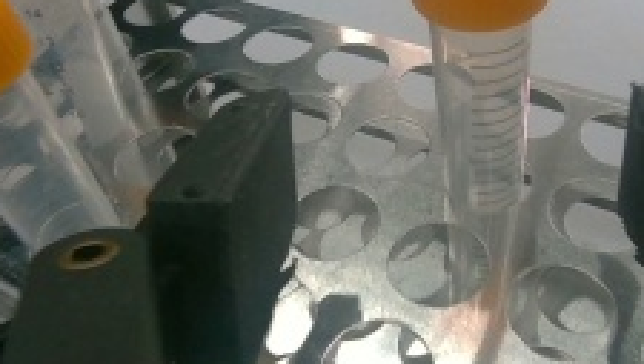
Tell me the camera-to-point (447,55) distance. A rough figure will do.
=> Around 0.10 metres.
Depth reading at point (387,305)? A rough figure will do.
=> That's 0.11 metres.
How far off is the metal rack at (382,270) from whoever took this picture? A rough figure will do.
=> Its depth is about 0.12 metres.
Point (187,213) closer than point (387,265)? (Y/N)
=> Y
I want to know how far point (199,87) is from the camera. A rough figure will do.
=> That's 0.16 metres.
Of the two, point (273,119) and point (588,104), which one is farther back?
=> Point (588,104), it's more distant.
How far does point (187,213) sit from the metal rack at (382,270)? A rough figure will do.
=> 0.05 metres or so.
